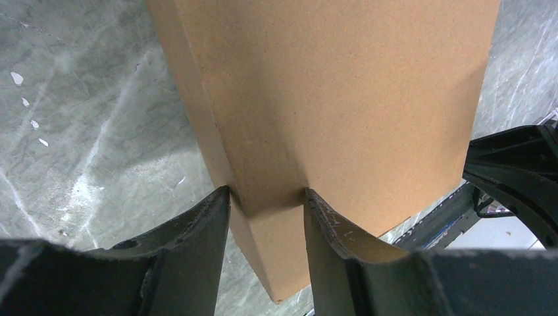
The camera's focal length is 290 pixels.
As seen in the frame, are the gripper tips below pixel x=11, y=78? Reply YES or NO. YES.
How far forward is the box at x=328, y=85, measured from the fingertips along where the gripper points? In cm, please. 2.8 centimetres ahead.
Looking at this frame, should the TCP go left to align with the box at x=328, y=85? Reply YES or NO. NO.
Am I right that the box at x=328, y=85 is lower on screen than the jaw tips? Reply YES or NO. NO.
